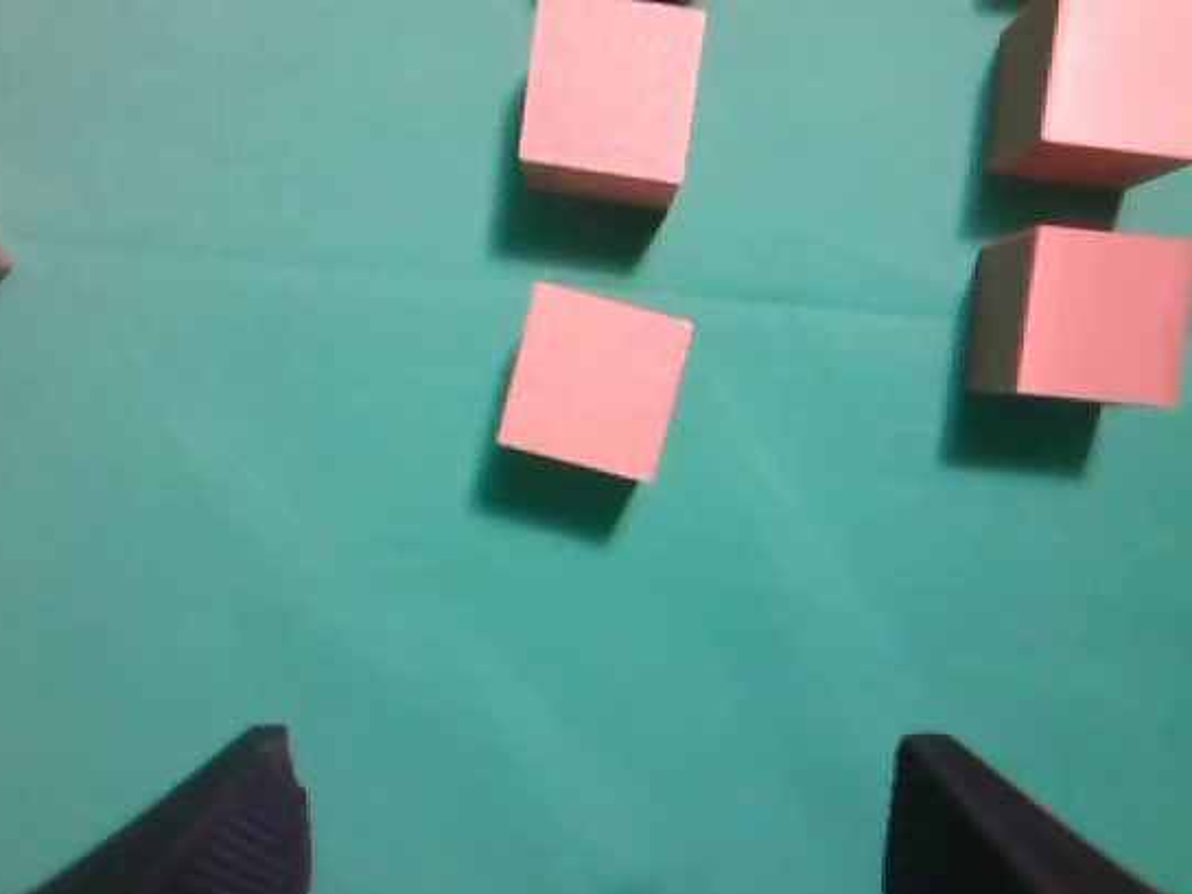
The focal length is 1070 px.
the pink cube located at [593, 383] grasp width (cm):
2.9
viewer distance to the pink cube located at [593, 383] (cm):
19.5
